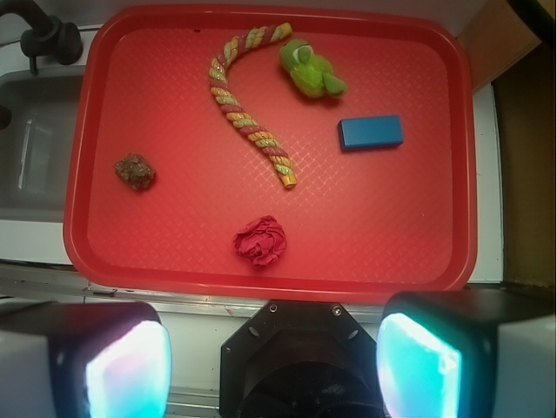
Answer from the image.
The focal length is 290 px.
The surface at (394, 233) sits 28.5 cm from the camera.
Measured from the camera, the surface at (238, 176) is 29.2 cm away.
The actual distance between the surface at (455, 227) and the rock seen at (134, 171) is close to 32.6 cm.
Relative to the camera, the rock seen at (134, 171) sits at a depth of 27.7 cm.
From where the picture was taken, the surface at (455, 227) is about 28.3 cm away.
